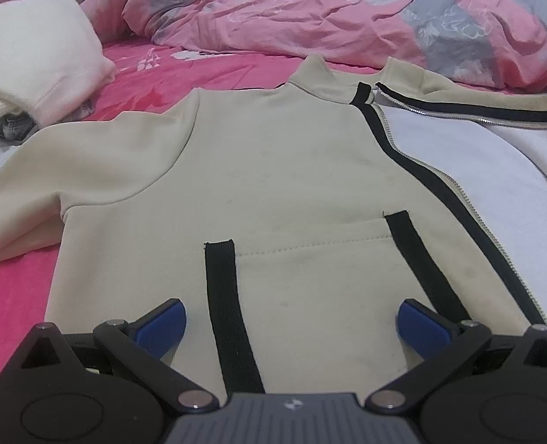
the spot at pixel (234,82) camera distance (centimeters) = 41.9
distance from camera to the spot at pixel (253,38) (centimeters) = 54.5
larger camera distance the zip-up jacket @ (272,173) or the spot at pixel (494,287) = zip-up jacket @ (272,173)
